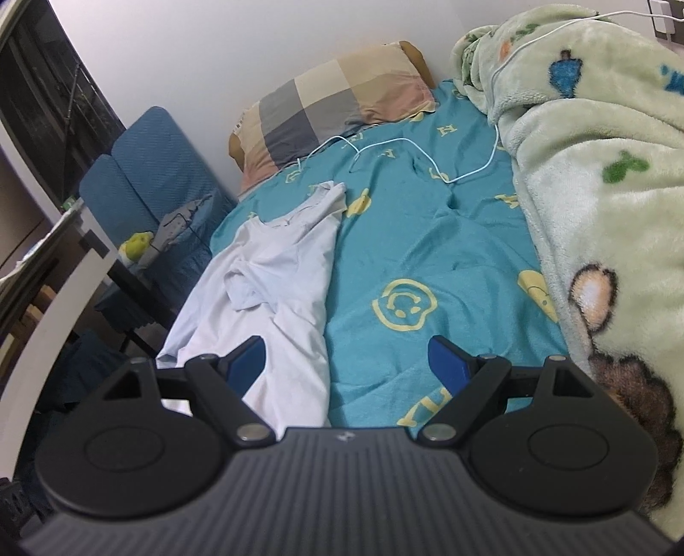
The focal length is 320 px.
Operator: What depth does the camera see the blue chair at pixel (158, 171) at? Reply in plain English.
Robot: Depth: 126.9 centimetres.
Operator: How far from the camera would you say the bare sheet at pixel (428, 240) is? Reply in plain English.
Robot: The depth is 41.7 centimetres.
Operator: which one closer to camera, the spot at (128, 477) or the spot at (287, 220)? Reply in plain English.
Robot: The spot at (128, 477) is in front.
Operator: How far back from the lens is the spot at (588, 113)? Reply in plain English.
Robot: Approximately 20.2 centimetres.
